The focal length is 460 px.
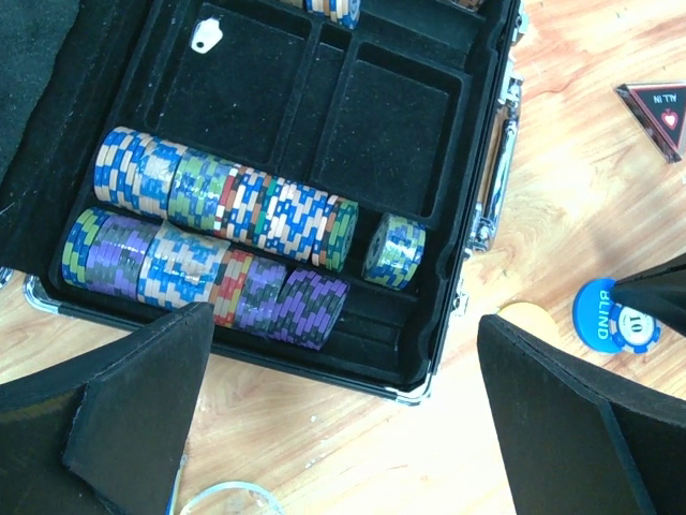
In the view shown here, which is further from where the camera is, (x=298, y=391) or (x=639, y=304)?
(x=639, y=304)

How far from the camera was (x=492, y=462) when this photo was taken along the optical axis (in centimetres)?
28.3

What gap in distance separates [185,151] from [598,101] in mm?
294

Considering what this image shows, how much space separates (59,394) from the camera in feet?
0.247

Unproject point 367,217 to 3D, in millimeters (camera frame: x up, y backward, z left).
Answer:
(23, -268, -14)

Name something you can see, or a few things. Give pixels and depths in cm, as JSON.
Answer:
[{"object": "case", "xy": [387, 123], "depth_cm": 29.3}]

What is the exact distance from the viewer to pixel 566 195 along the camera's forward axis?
321mm

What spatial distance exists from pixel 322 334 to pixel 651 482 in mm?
177

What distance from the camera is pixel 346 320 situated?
270 mm

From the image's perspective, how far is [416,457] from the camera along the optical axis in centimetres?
27.5

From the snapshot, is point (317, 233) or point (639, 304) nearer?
point (317, 233)

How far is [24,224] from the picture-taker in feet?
0.691

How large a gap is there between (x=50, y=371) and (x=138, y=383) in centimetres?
1.7

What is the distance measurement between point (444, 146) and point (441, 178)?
25 mm

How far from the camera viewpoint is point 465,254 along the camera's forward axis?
0.263 m

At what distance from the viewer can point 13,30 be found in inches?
8.09

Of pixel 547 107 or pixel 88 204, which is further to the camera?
pixel 547 107

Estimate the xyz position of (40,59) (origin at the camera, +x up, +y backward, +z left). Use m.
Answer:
(0.093, -0.217, 0.143)
